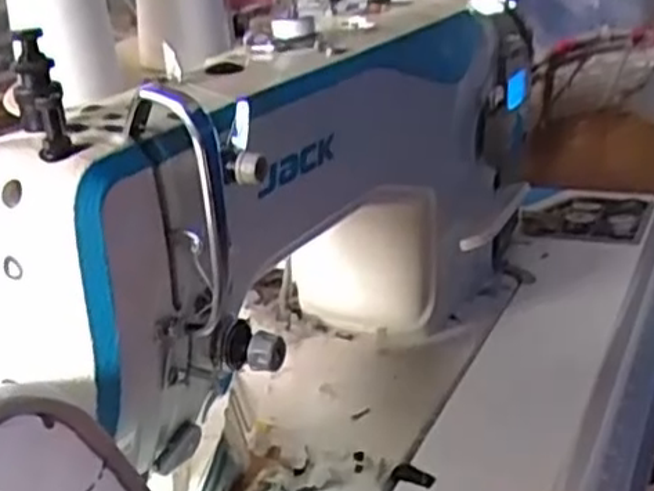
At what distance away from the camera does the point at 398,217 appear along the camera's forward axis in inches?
22.85

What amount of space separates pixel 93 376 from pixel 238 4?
0.681 meters

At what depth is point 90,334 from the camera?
31.8 cm

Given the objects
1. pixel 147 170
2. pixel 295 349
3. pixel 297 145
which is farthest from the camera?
pixel 295 349

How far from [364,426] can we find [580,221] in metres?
0.379

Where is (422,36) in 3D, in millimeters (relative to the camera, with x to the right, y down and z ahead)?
(60, -133, 547)

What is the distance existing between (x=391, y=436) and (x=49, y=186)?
11.44 inches

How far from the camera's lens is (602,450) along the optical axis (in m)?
0.510

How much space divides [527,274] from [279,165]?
364 mm

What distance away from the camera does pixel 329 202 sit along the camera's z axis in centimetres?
46.6

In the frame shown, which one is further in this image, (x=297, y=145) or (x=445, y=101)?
(x=445, y=101)

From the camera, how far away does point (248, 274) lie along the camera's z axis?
39.0 centimetres

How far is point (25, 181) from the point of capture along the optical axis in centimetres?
31.0

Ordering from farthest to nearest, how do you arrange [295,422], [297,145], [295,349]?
1. [295,349]
2. [295,422]
3. [297,145]

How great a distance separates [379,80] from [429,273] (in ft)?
0.562

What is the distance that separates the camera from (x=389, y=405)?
554 mm

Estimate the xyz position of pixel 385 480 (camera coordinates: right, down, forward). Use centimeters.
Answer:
(3.2, 13.2, 48.1)

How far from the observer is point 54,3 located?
0.697 meters

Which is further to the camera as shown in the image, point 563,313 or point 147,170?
point 563,313

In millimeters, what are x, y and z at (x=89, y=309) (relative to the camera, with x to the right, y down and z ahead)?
(-90, 24, 314)

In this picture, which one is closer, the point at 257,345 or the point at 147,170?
the point at 147,170

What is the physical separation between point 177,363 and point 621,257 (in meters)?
0.489

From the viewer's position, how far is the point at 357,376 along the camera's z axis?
588mm
